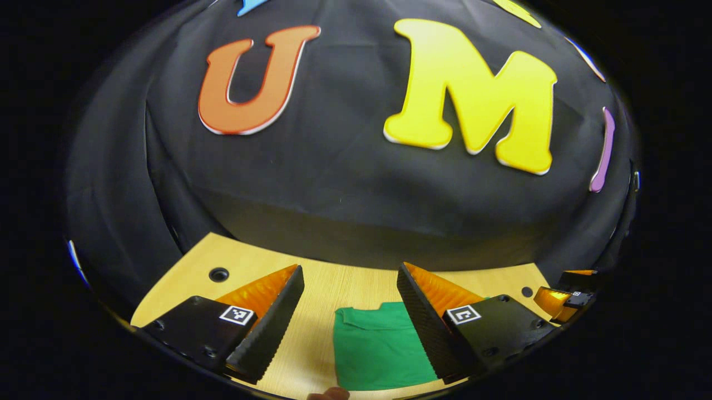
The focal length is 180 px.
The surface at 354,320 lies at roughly 273 mm from the camera.
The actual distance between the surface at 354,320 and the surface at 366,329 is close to 31 mm.
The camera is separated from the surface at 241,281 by 315 mm.
